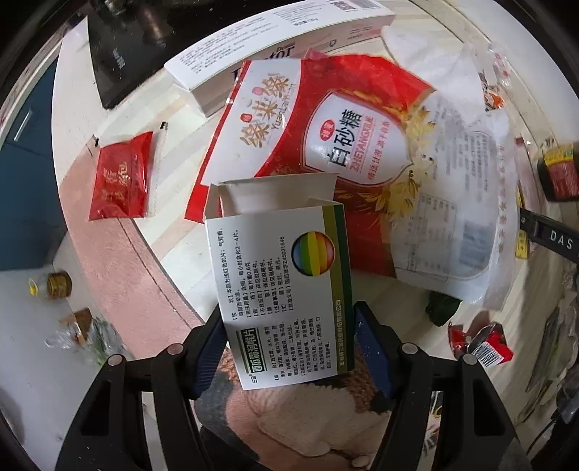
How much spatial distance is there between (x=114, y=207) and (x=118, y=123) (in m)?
0.086

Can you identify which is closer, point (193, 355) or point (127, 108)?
point (193, 355)

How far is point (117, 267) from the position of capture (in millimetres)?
135

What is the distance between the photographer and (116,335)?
5.31 inches

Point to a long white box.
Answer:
(253, 50)

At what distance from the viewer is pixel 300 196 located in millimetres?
106

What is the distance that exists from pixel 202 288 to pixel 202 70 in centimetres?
15.6

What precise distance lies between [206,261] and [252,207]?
6.1cm

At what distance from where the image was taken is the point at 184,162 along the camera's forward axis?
0.452 ft

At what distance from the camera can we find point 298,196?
0.345ft

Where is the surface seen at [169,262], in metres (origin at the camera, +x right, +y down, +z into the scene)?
(-0.085, 0.012, 0.137)

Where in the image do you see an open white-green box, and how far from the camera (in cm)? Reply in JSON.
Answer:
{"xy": [285, 286], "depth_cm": 9.3}

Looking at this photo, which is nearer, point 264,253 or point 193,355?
point 193,355

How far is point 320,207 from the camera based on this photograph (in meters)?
0.093

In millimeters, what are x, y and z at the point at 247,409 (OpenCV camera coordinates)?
(-33, 127, 133)

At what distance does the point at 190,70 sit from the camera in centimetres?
11.2

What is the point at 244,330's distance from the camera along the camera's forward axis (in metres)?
0.092

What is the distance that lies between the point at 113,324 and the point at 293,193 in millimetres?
182

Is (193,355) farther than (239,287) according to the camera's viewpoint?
No
